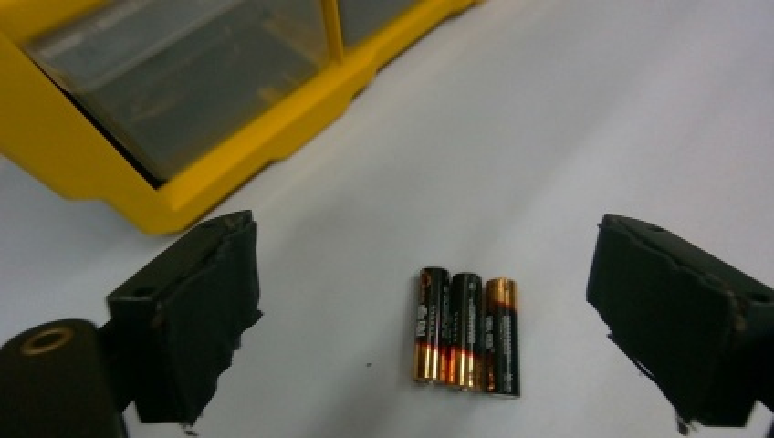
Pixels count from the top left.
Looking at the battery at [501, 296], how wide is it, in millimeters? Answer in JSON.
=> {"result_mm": 14}
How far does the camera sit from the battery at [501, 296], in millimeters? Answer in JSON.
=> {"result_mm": 175}
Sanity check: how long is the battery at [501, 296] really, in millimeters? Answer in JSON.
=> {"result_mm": 49}
